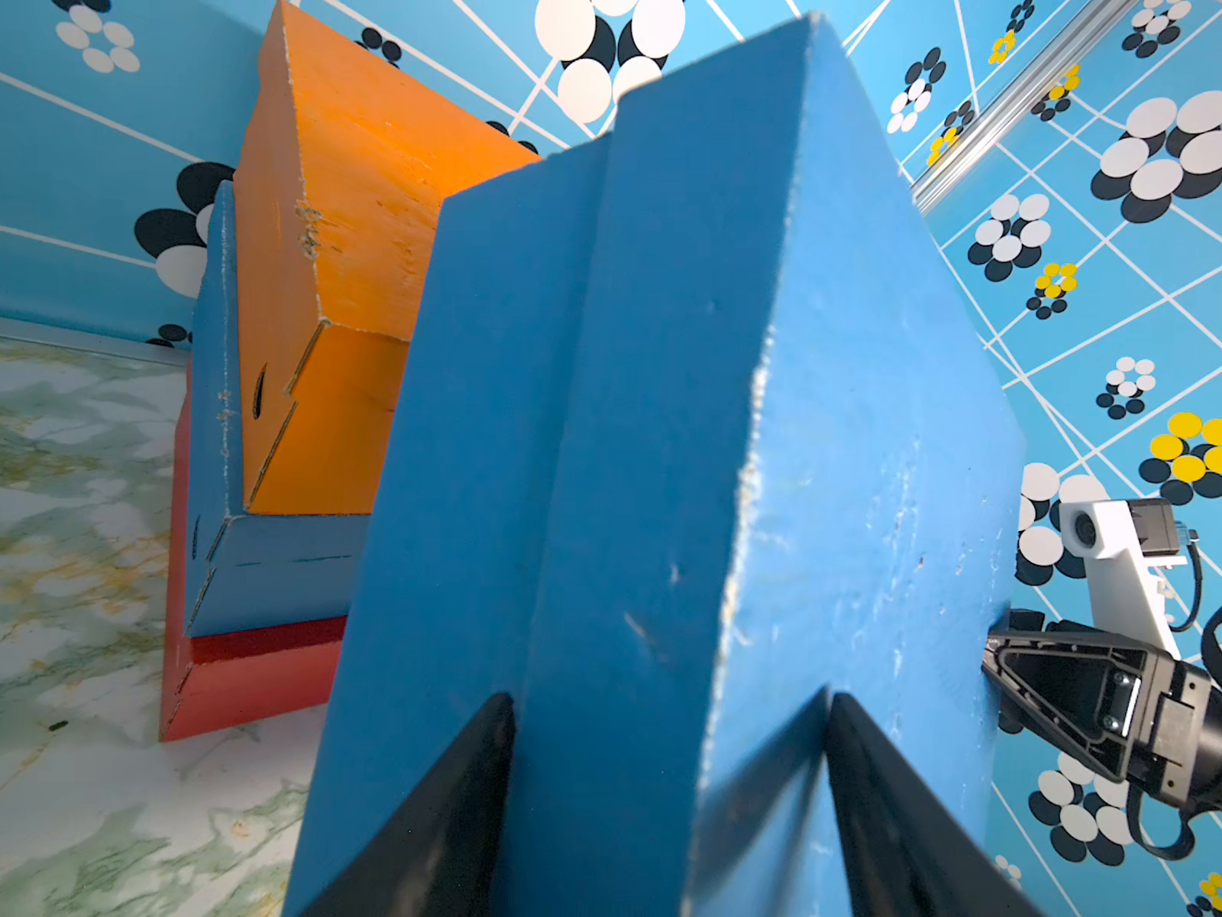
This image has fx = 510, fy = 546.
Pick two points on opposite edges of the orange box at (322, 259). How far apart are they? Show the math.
Real size ≈ 23.0 cm
Opposite edges: (243, 429), (409, 77)
Apparent size = √((409 − 243)² + (429 − 77)²) = 389 px
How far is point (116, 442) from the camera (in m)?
0.42
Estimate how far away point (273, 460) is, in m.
0.21
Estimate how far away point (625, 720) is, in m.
0.08
